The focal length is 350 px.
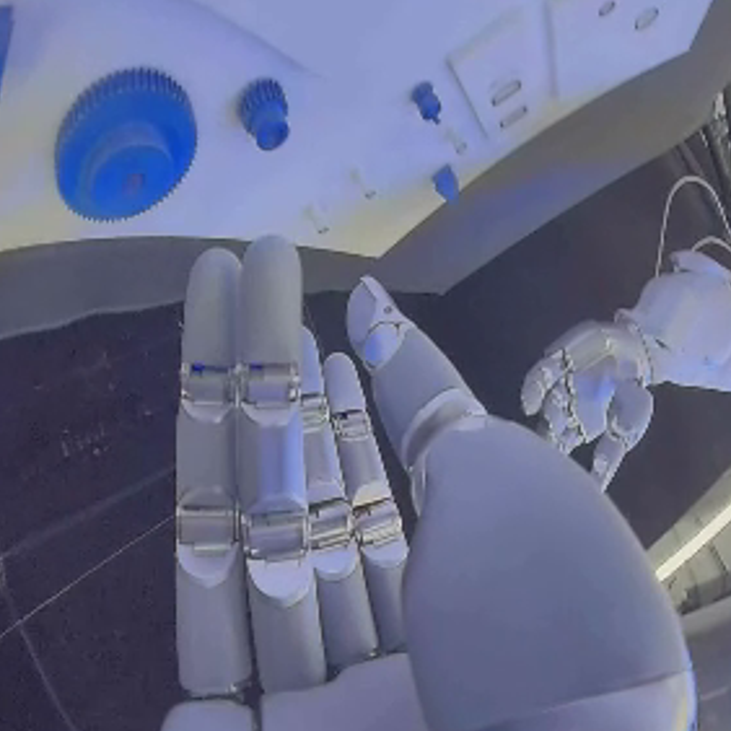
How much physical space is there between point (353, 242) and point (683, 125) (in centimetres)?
57.7

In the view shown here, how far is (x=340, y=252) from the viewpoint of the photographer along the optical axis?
0.357m

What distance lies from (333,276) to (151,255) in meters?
0.224

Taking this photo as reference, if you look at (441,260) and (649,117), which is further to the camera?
(441,260)

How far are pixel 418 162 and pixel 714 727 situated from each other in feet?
11.106

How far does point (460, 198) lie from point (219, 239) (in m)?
0.263

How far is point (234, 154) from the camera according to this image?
0.173m

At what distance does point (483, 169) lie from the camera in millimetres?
332

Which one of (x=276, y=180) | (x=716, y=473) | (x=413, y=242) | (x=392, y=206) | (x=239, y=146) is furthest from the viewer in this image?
(x=716, y=473)

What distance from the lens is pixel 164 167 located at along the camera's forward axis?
0.428 ft

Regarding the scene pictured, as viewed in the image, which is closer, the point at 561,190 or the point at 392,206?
the point at 392,206

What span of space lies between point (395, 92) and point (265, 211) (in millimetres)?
103

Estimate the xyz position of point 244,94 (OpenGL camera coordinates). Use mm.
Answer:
(-59, 100, -145)

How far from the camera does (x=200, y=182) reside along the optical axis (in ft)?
0.578

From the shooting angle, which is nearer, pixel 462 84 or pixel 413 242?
pixel 462 84

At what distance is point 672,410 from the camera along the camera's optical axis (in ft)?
3.067

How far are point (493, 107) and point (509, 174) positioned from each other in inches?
6.62

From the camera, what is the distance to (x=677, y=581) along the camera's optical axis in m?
1.864

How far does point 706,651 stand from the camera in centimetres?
137.7

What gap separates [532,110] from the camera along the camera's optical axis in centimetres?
24.4

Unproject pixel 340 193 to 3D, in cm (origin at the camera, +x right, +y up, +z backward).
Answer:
(-2.1, 10.5, -26.2)

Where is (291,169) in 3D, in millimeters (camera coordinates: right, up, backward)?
(-48, 97, -210)

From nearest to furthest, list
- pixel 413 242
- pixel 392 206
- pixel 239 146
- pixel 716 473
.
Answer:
pixel 239 146
pixel 392 206
pixel 413 242
pixel 716 473
